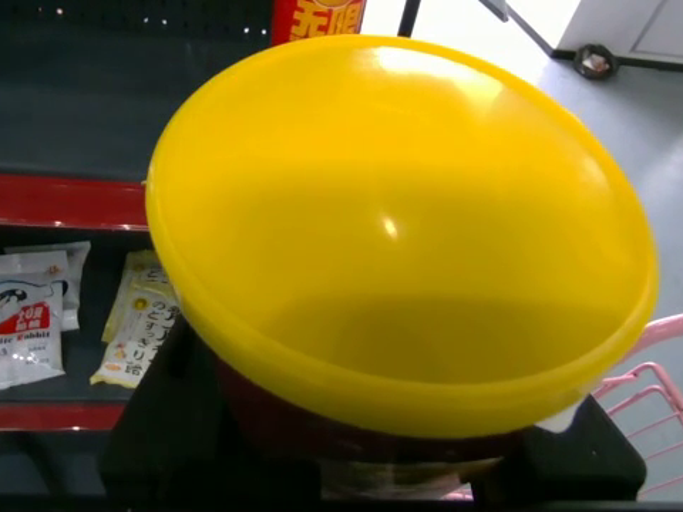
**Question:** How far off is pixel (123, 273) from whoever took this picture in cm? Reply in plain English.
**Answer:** Along the camera's viewing axis, pixel (123, 273) is 78.3 centimetres out.

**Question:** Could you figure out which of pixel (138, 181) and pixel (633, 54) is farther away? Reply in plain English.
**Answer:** Between pixel (138, 181) and pixel (633, 54), the greater distance from the camera belongs to pixel (633, 54).

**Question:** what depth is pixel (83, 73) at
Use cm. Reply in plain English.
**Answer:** The camera's distance to pixel (83, 73) comes out to 46.0 centimetres.

